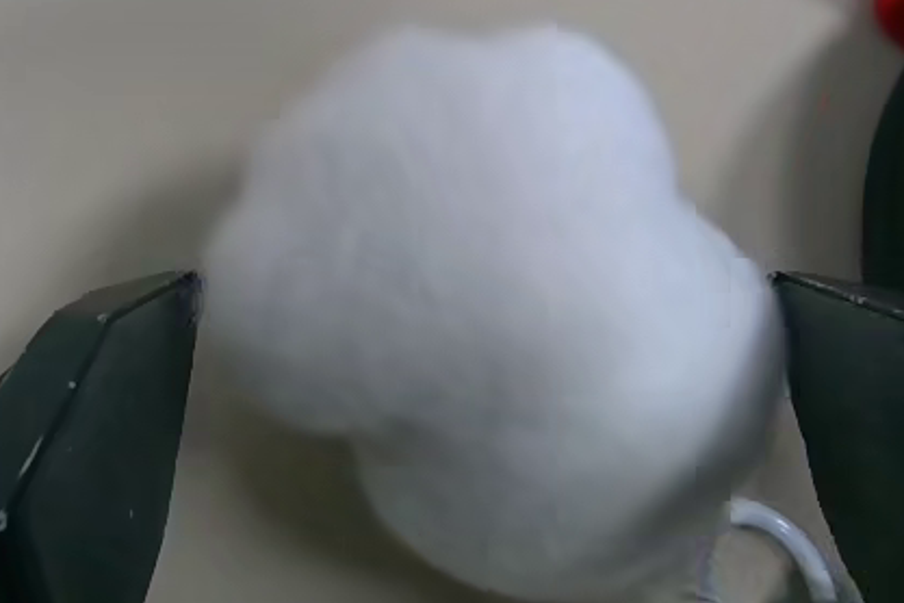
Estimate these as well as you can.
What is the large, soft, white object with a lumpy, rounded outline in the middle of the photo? It appears to be a fluffy white pompom or a similar cotton-like puff.
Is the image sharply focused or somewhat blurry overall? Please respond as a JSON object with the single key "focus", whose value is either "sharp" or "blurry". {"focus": "blurry"}
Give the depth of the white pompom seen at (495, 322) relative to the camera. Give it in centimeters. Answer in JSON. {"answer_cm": 7.9}
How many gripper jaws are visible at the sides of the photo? Two jaws
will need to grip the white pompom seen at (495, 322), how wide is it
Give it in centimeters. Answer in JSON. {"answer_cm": 6.0}
